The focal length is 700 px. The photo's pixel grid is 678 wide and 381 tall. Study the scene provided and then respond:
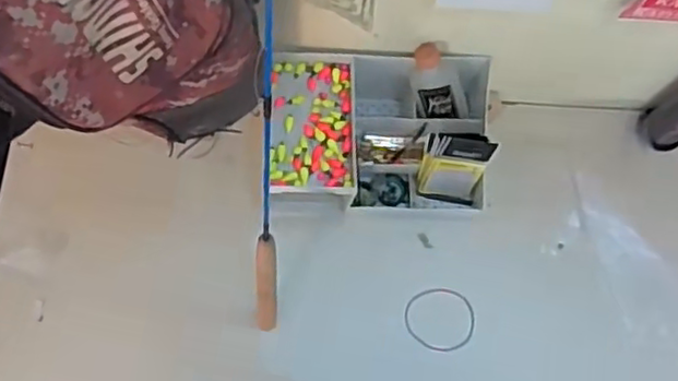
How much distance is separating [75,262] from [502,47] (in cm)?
47.8

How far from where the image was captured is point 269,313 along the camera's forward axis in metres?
0.66

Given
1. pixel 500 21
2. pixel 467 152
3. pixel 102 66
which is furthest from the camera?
pixel 467 152

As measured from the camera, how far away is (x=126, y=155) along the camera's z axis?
720mm

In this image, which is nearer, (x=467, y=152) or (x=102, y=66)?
(x=102, y=66)

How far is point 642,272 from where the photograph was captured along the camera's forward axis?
757 mm

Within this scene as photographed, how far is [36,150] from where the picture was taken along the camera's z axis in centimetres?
72.1

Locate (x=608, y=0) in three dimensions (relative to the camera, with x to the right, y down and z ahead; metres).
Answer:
(0.226, -0.161, 0.595)

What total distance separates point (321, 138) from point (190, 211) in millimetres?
170

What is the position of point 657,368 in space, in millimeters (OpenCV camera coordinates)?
(313, 173, 741)

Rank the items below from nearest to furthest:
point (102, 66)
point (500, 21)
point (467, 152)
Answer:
point (102, 66) → point (500, 21) → point (467, 152)

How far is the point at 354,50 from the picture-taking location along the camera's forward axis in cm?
68.6

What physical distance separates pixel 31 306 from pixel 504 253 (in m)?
0.48

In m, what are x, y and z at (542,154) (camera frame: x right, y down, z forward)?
(0.220, -0.042, 0.783)

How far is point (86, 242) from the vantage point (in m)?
0.70

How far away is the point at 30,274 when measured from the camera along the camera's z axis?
68.3cm

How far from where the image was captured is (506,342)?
745mm

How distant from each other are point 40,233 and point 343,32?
1.188ft

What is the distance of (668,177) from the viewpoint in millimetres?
800

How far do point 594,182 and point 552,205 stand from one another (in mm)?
53

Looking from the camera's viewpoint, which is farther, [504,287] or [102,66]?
[504,287]

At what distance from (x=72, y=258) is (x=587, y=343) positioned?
0.53m
